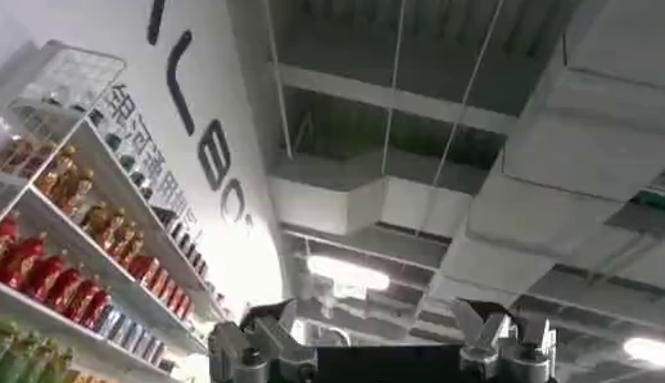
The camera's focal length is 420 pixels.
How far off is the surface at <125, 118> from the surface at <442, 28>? 2.20 m.
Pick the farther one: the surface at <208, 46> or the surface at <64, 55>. The surface at <208, 46>.
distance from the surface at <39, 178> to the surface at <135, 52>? 0.88 m.
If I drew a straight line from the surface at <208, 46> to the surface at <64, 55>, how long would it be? 1.19 m.
